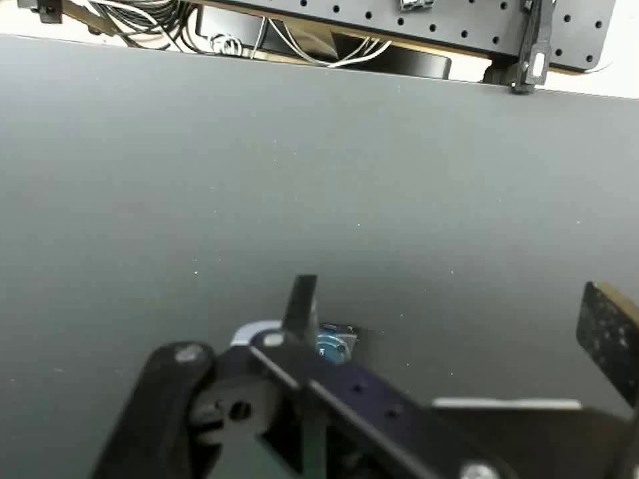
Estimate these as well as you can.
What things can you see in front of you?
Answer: A dark tabletop, black gripper parts, a partly hidden blue object, cables and a panel with holes.
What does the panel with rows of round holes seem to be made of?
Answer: It seems to be made of dark metal.
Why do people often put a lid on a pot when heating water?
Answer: The lid traps heat and steam, so the water boils sooner.
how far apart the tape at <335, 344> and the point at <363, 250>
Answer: 100 mm
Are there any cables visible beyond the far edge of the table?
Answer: Yes, a bundle of them.
